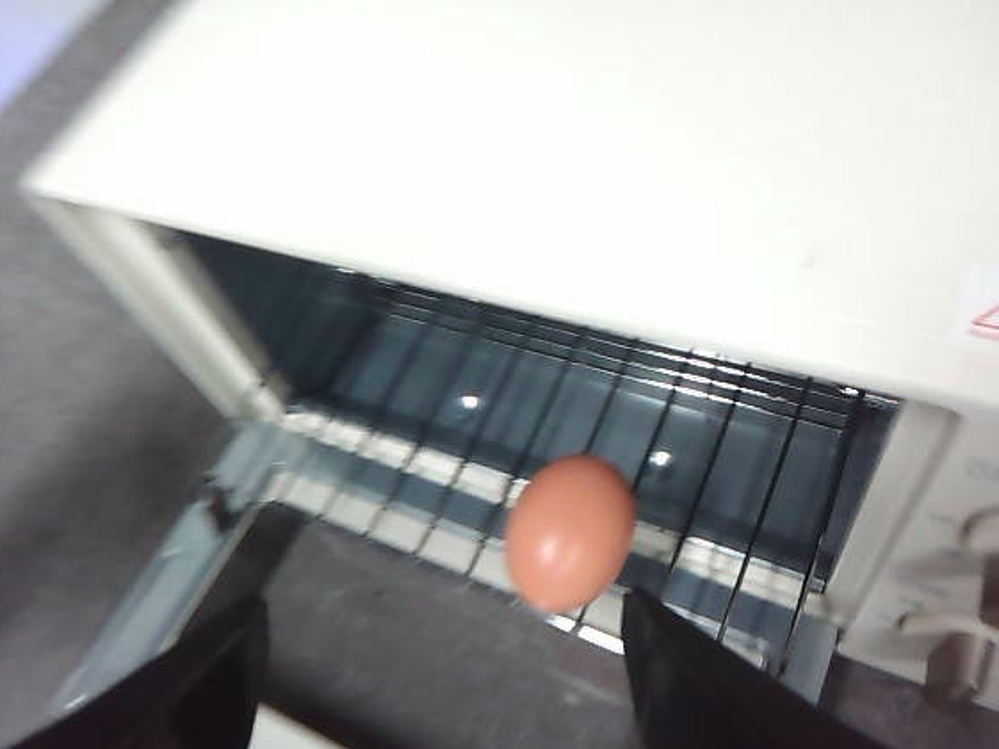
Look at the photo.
Prompt: How long is a straight line from the fingertips to the egg located at (570, 531) (centimeters)? Digits only.
Response: 16.5

